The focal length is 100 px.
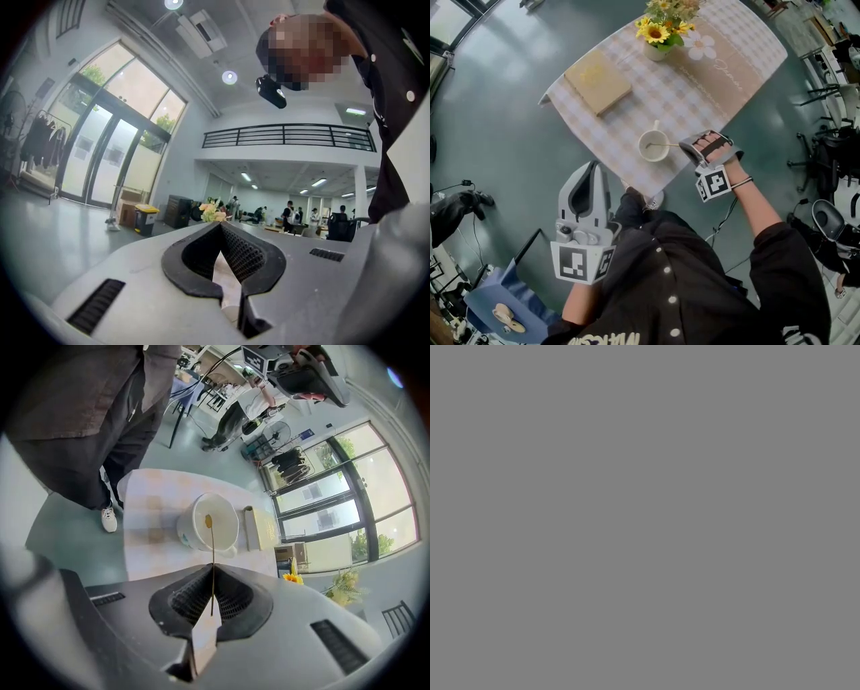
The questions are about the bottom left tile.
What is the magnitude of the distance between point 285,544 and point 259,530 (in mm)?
2441

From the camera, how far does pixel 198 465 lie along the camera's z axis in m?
1.294

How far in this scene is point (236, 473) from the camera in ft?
6.264

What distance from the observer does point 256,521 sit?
321 mm

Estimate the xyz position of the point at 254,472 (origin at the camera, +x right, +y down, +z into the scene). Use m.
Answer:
(1.082, -1.192, 2.584)

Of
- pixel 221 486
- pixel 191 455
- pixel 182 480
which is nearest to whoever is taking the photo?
pixel 182 480

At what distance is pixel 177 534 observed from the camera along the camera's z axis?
196mm

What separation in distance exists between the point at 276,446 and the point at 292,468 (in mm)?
933

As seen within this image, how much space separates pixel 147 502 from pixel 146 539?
7.0 cm

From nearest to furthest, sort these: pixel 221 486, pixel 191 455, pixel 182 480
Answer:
pixel 182 480 < pixel 221 486 < pixel 191 455

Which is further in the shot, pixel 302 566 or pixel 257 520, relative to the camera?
pixel 302 566

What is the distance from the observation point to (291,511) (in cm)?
254.8

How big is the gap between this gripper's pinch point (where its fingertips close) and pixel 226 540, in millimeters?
72

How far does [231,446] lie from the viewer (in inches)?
85.31

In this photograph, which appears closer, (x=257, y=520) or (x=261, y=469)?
(x=257, y=520)

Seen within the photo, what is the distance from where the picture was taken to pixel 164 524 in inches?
7.25

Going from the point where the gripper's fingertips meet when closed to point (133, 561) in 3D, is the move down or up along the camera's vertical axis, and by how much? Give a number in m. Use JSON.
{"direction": "down", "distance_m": 0.023}

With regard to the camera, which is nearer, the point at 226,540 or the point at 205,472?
the point at 226,540

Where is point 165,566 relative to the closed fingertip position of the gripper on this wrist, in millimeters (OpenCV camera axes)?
(-84, 40, 57)

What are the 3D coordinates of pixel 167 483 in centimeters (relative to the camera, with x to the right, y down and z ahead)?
(-10.7, -6.9, 20.8)

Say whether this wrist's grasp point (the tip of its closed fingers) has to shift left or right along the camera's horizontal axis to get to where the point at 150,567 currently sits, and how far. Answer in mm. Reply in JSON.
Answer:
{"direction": "left", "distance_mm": 104}

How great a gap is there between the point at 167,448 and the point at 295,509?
128.42 inches

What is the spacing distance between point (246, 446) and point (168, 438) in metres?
2.695

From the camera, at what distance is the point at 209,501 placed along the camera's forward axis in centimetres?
18.2

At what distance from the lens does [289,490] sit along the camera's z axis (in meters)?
2.608

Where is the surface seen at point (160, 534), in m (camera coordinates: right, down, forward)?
(-0.102, 0.036, 0.174)

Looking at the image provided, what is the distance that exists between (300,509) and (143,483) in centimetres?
333.3
